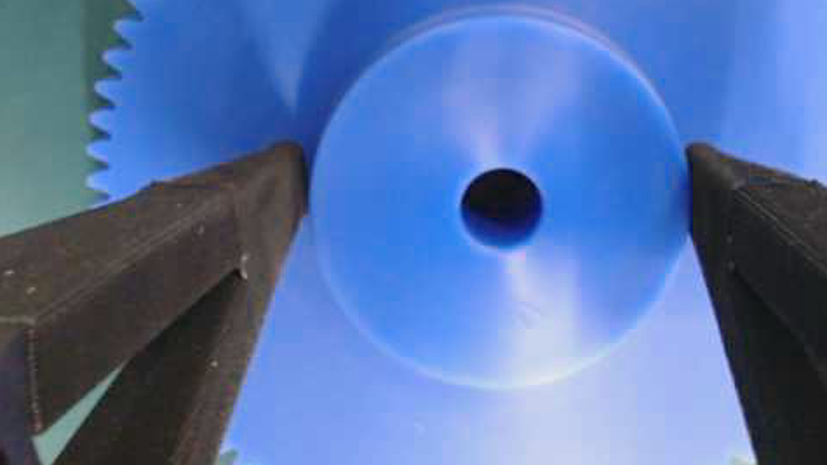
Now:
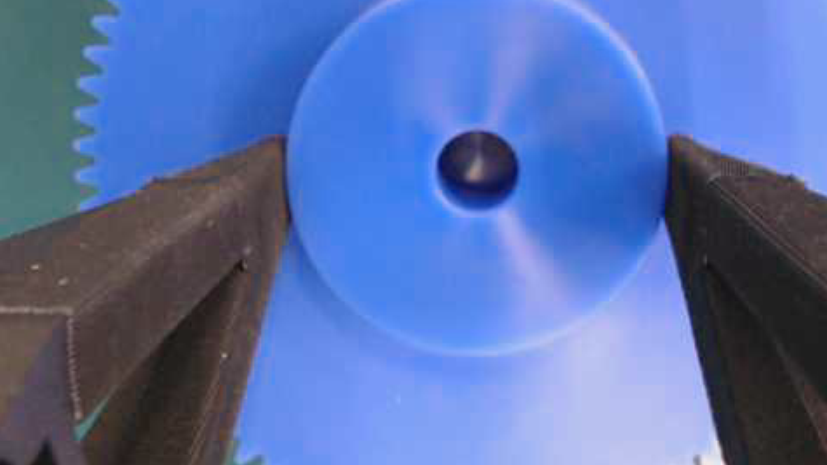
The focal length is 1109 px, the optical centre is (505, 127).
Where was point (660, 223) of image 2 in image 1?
moved
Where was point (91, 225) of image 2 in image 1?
on the gripper
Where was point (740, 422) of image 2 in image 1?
on the gripper
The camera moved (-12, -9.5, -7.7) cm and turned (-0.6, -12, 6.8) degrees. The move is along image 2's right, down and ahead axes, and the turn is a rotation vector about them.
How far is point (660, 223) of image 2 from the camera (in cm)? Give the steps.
Same point in image 1: it moved, so can't triangulate
Estimated depth ≈ 16.3 cm
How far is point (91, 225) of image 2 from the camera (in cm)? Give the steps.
Same point in image 1: it moves with the camera, so can't triangulate
Estimated depth ≈ 12.0 cm
